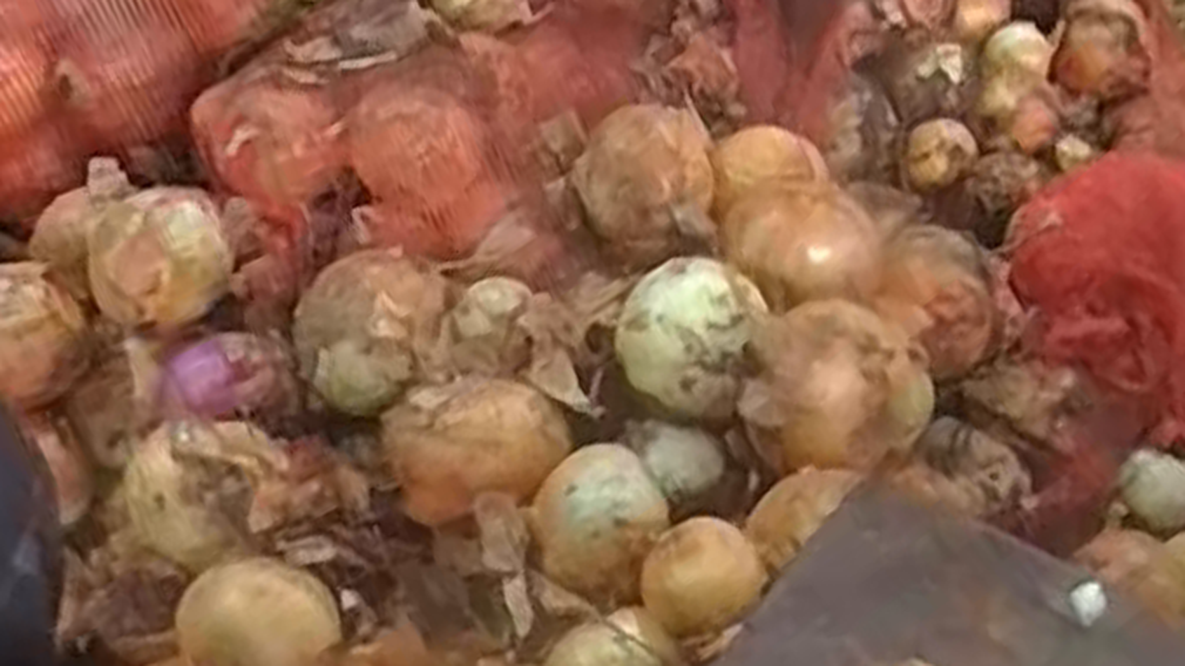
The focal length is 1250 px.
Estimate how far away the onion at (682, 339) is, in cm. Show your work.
Edge pixels: (719, 260), (667, 410)
True size ~ 9.2 cm
Size in pixels = sqrt((719 - 667)**2 + (410 - 260)**2) = 159 px
Distance = focal length * true size / size in pixels = 1250 * 9.2 / 159 = 72.3 cm
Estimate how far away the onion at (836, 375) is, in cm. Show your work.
Edge pixels: (738, 401), (934, 400)
True size ~ 10.8 cm
Size in pixels = sqrt((934 - 738)**2 + (401 - 400)**2) = 196 px
Distance = focal length * true size / size in pixels = 1250 * 10.8 / 196 = 68.9 cm
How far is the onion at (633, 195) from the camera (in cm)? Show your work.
Edge pixels: (641, 103), (641, 268)
True size ~ 10.8 cm
Size in pixels = 268 - 103 = 165 px
Distance = focal length * true size / size in pixels = 1250 * 10.8 / 165 = 81.8 cm
